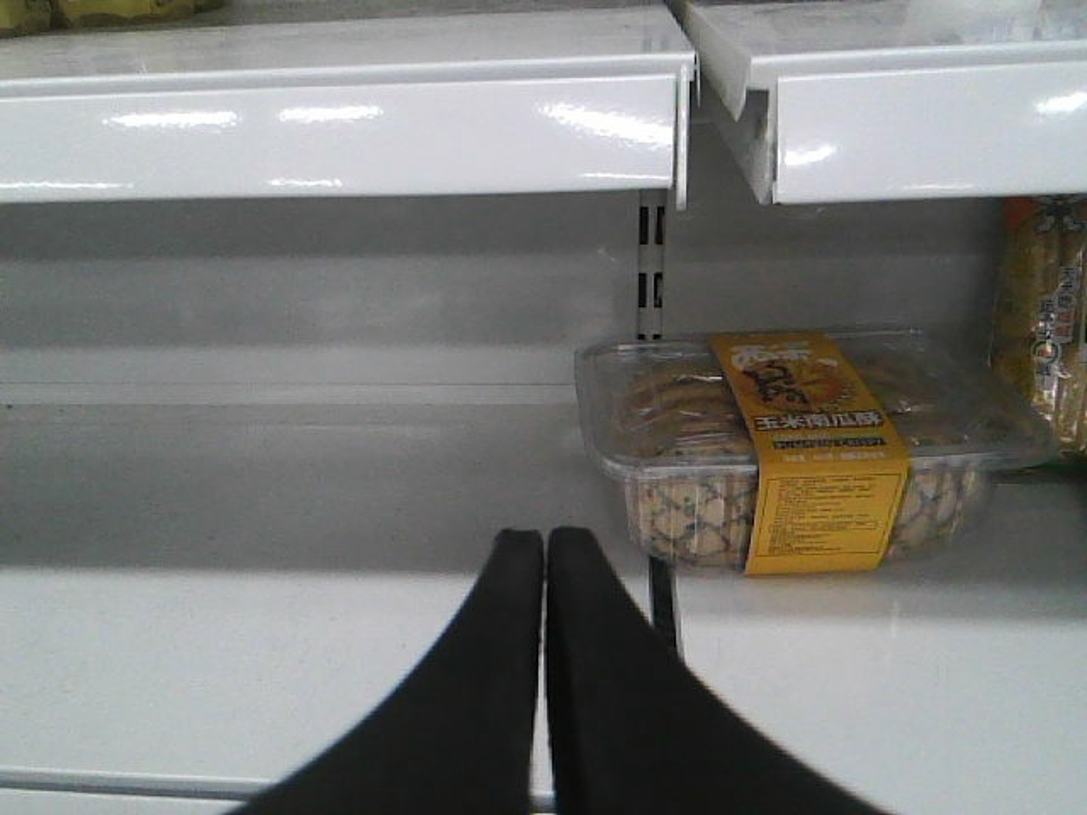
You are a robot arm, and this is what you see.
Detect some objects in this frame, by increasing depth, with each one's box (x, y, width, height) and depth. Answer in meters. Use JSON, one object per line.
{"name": "clear plastic cookie container", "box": [577, 331, 478, 238], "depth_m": 0.453}
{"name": "brown snack bag", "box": [992, 195, 95, 260], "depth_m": 0.507}

